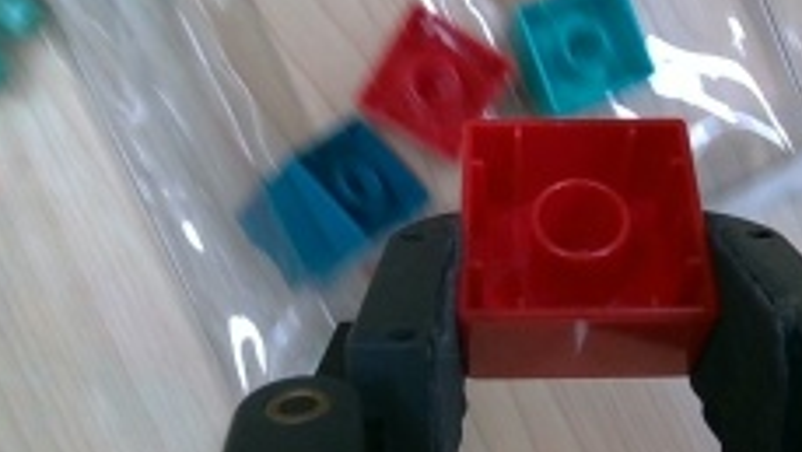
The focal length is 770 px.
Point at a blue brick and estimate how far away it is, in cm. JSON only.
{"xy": [344, 194], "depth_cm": 19.1}
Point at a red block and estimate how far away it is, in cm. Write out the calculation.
Position in the image: (625, 292)
Endpoints: (588, 120), (588, 376)
Size in the image = 376 - 120 = 256 px
True size ≈ 3.3 cm
Distance from the camera = focal length × true size / size in the image = 770 × 3.3 / 256 = 9.9 cm
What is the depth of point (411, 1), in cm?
21.8
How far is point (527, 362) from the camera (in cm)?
9.5
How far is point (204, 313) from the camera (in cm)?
20.8
